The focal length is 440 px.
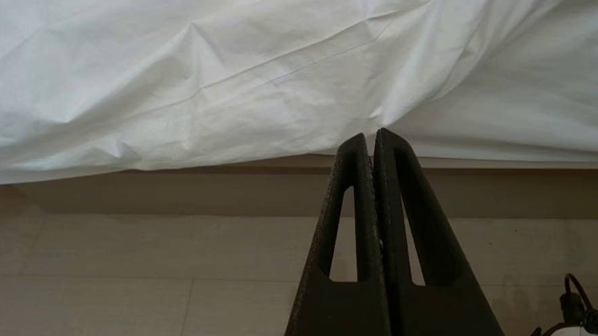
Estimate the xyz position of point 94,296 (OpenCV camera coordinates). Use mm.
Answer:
(-378, 239, 851)

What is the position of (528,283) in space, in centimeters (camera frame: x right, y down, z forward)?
(41.7, 21.0, 77.8)

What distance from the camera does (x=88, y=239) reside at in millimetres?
920

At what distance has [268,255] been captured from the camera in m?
0.854

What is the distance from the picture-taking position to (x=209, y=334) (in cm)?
78.9

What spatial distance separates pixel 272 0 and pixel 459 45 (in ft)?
0.431

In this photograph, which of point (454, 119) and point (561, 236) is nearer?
point (454, 119)

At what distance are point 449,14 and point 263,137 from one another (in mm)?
162

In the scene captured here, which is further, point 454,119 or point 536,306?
point 536,306

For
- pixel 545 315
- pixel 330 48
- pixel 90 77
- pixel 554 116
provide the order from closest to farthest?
1. pixel 330 48
2. pixel 90 77
3. pixel 554 116
4. pixel 545 315

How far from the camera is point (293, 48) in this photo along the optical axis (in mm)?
315

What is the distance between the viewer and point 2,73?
0.346 m

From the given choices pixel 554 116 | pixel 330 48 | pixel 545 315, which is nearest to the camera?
pixel 330 48

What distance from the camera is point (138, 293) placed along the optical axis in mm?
845

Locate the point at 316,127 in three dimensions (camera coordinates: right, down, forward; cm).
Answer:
(1.4, -3.1, 33.5)

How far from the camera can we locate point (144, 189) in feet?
2.950

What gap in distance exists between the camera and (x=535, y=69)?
0.407 m

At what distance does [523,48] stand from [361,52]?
197 mm

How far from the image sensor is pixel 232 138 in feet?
1.174

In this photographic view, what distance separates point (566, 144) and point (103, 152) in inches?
18.36

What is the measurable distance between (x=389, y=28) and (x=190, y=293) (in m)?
0.686

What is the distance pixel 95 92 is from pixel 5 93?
0.198ft
